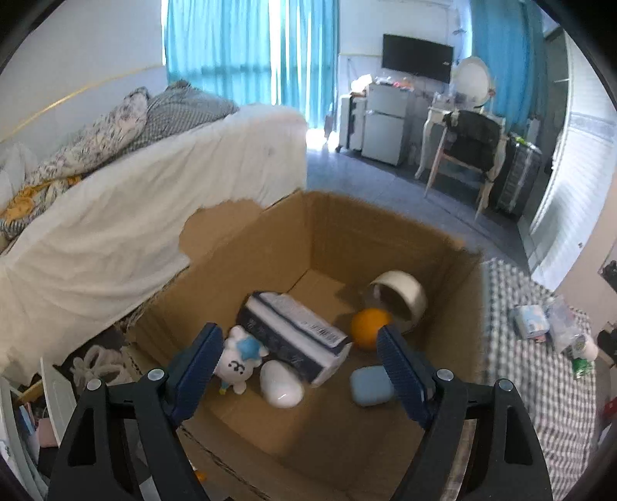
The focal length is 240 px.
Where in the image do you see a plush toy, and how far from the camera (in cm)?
(239,358), 23.6 cm

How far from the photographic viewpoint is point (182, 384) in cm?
6.6

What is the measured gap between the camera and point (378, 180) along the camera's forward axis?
181.5 centimetres

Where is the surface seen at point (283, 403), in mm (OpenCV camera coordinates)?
(-17, 147, 219)

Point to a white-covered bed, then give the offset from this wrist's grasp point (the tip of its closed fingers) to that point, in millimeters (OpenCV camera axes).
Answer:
(127, 216), offset (-572, -194, 503)

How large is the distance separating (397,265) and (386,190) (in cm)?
159.5

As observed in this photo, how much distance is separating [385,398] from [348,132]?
2.467 m

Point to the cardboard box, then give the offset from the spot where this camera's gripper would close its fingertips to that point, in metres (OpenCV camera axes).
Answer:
(390, 247), offset (0.116, -0.056, 0.157)

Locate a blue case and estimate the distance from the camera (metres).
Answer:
[371, 386], 0.229 metres

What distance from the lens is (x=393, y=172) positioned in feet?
6.452

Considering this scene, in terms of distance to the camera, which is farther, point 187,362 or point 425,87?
point 425,87

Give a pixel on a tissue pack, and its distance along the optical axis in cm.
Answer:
(293, 332), 22.7 cm

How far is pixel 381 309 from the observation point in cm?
28.7

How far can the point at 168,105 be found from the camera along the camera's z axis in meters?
0.868

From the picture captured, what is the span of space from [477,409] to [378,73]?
2.816 metres

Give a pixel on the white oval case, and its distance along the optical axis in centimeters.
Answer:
[280, 387], 22.1 centimeters

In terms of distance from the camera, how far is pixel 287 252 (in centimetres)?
32.1

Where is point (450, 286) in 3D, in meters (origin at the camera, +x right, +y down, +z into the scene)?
(0.186, 0.028, 0.250)

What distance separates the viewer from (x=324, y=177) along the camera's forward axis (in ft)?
6.043

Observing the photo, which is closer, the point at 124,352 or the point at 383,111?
the point at 124,352

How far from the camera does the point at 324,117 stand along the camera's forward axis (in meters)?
2.605

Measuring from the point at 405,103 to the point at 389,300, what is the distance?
85.24 inches

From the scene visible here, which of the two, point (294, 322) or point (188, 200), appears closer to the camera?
point (294, 322)
